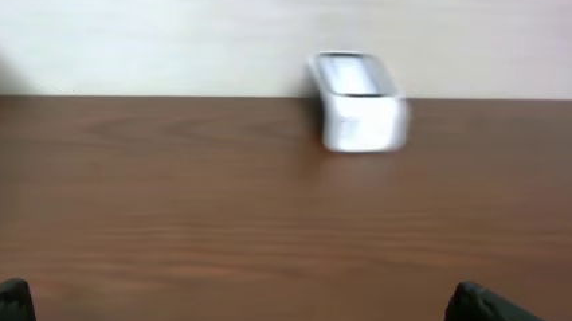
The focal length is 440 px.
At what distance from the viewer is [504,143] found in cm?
62.8

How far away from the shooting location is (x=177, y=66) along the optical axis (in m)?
0.582

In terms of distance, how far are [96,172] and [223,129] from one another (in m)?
0.173

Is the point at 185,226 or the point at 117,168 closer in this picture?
the point at 185,226

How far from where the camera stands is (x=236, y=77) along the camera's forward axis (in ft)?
2.029

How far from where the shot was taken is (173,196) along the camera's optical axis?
0.412 meters

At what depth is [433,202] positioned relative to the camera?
0.472 meters

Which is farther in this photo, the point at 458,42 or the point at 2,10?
the point at 458,42

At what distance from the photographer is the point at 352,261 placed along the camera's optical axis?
0.374 metres

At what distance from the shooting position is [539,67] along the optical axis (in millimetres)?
777

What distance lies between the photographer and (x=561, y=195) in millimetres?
525

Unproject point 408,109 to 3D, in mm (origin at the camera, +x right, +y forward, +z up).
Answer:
(185, 690, 79)

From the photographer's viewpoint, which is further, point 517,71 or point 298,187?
point 517,71

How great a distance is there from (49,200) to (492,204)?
44.4cm

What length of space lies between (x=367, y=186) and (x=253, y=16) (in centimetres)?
27.4

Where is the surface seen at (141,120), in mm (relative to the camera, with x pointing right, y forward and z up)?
(-183, 536, 51)

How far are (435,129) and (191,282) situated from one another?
44.1 cm

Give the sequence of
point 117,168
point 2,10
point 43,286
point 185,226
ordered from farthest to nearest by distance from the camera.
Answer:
point 2,10 > point 117,168 > point 185,226 > point 43,286

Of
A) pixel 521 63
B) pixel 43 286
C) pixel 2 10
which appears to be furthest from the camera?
pixel 521 63

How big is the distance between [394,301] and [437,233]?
0.110 metres

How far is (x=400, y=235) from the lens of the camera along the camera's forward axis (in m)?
0.414

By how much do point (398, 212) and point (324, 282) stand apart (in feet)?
0.441

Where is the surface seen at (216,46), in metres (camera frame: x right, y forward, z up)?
(-0.095, 0.585, 0.156)
